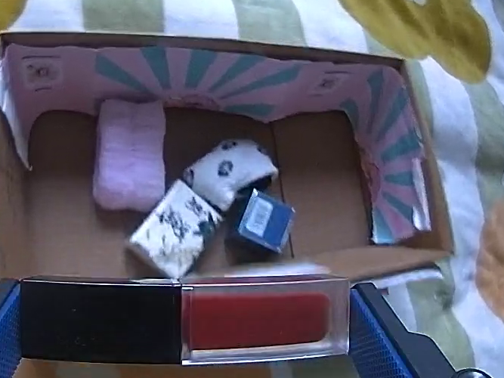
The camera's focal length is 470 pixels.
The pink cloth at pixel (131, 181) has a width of 0.049 metres.
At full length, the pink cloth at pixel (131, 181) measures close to 0.078 metres.
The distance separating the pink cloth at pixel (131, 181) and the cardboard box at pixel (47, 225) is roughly 0.072 metres.
